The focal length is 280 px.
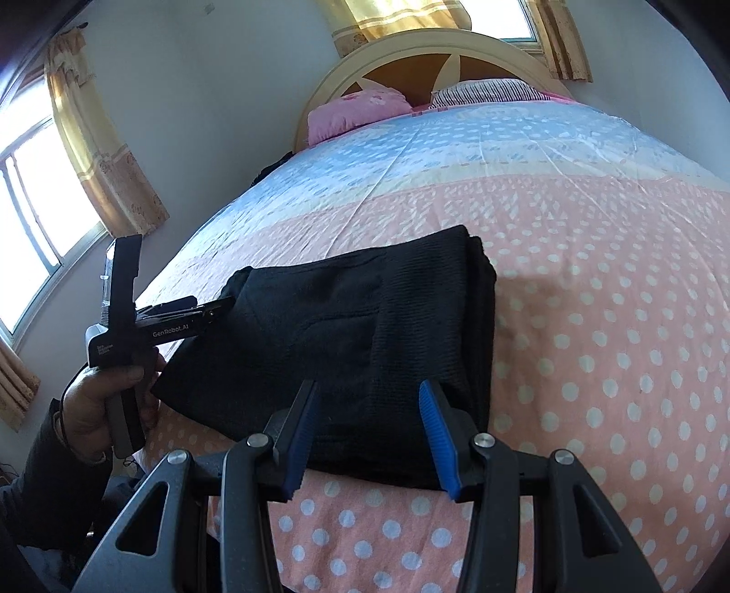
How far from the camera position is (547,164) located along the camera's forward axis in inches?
12.41

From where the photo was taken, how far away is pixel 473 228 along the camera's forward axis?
0.243m

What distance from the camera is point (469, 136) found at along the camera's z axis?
53.1cm

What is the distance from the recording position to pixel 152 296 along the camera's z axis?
1.801 ft

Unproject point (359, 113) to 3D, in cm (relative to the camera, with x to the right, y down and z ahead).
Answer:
(-4.2, -102.1, 116.9)

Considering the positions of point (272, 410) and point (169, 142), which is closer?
point (272, 410)

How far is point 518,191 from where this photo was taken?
0.274 m

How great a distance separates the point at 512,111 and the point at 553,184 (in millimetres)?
748

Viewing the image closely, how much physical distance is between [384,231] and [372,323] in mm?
176

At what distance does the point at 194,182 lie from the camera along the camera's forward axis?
1516 mm

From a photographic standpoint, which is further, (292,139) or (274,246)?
(292,139)

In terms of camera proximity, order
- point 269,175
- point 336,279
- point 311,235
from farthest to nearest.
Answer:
point 269,175
point 311,235
point 336,279

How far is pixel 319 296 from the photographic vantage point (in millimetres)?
201

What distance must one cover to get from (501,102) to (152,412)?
5.034 ft

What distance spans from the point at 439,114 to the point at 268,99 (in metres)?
1.451

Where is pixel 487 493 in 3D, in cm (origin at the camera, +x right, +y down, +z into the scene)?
(2.9, 4.3, 5.2)

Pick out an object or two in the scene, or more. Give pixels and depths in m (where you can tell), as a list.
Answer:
- bed (616, 319)
- pants (356, 329): 0.164 m
- headboard (411, 64)

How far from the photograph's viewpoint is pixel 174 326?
204 mm
